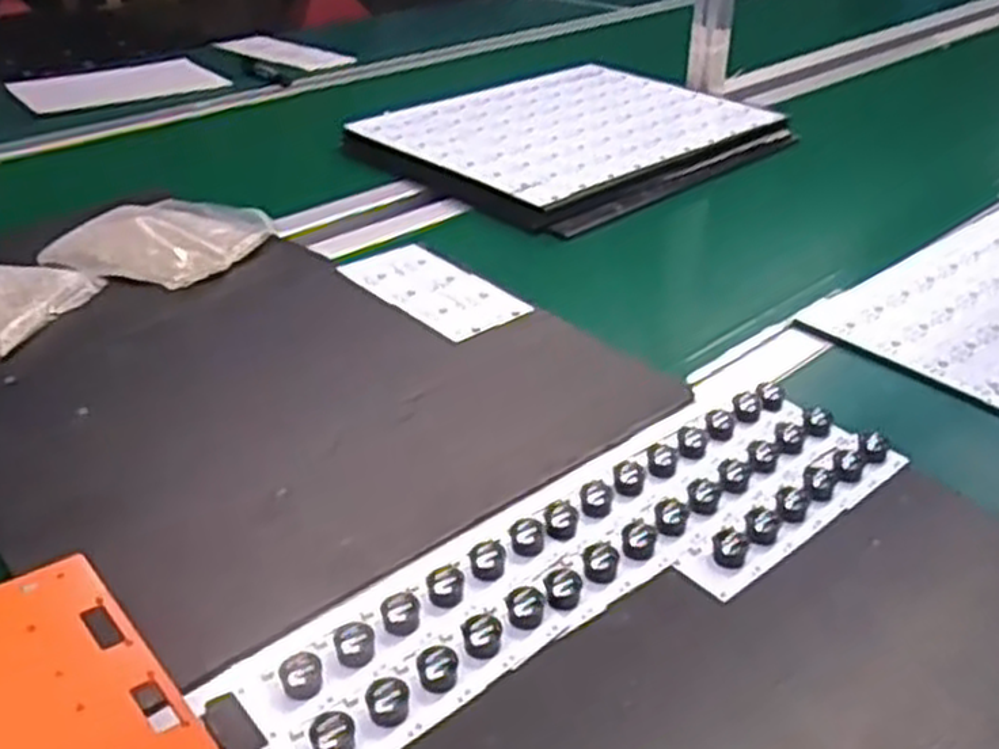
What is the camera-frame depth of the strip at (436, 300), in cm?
93.3
